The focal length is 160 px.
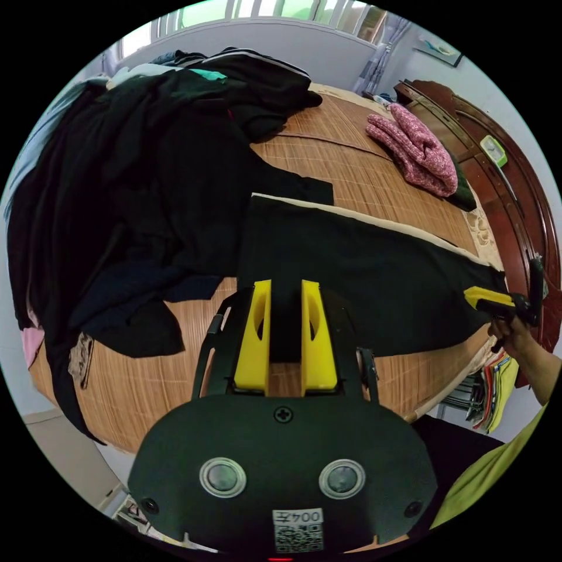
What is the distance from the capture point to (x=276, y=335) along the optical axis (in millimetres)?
280

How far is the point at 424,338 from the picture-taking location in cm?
32.1

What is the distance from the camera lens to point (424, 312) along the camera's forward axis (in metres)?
0.338

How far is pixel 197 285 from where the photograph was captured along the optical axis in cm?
28.2

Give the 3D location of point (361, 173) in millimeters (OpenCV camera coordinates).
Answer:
(254, -365, 427)

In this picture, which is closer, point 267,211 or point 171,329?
point 171,329

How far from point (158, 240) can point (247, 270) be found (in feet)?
0.542

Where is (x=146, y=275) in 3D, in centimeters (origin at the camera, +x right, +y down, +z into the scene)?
(-24.0, -1.8, 22.8)

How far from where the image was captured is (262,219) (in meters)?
0.318

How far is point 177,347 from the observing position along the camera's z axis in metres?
0.242

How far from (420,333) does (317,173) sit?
510mm

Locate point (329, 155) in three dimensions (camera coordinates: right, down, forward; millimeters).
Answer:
(150, -422, 422)

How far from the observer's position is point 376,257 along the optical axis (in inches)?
13.37

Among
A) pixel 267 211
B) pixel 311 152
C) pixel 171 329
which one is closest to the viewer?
pixel 171 329

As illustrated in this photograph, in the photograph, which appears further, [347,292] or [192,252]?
[347,292]

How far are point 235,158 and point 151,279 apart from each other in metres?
0.267

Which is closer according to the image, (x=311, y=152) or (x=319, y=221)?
(x=319, y=221)

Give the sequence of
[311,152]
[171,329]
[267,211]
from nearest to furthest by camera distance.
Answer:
1. [171,329]
2. [267,211]
3. [311,152]

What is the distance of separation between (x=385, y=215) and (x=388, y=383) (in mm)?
450

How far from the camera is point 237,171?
0.868 ft

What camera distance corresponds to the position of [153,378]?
0.234 m

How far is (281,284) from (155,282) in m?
0.229

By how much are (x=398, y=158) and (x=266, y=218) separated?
649 mm
